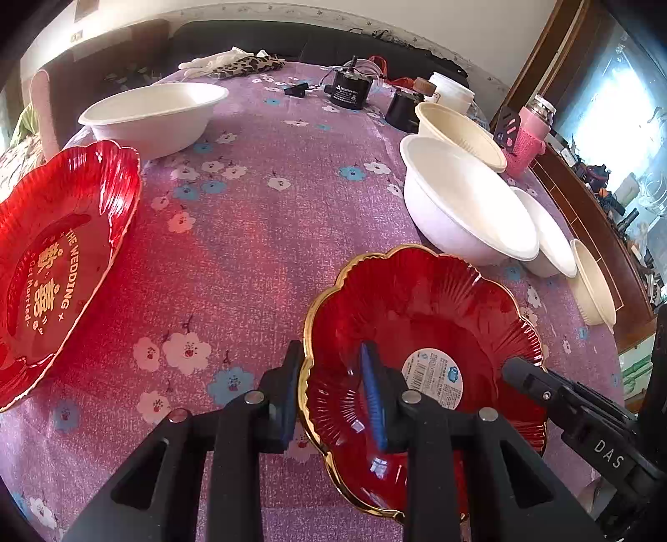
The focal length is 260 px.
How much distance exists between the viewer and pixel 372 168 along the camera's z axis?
239mm

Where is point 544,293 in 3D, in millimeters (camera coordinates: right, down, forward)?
(250, 15, 227)

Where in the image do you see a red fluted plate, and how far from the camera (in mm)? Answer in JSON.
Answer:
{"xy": [438, 300], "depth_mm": 158}

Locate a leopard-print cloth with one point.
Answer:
(249, 64)

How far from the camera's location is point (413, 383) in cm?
13.2

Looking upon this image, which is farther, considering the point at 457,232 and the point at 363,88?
the point at 363,88

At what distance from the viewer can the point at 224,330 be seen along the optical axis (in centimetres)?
12.6

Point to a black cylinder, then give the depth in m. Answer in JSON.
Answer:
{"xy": [345, 89], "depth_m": 0.310}

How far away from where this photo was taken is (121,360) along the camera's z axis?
0.098 metres

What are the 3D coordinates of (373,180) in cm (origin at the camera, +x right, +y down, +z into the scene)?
(3.8, -9.4, 22.7)

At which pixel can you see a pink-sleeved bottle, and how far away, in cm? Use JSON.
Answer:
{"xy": [530, 138], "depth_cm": 30.7}

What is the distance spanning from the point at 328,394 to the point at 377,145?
274 millimetres

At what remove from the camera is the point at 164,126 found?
134 millimetres

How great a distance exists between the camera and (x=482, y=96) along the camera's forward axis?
1.209 meters

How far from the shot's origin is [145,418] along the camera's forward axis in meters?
0.087

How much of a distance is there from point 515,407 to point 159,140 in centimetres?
32.0

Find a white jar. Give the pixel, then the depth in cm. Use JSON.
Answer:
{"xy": [452, 89], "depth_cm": 29.7}

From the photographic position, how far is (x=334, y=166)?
0.744ft

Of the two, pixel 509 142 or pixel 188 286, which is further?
pixel 509 142

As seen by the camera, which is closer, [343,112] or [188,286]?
[188,286]

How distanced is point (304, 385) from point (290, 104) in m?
0.356

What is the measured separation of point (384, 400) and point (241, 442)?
48 mm
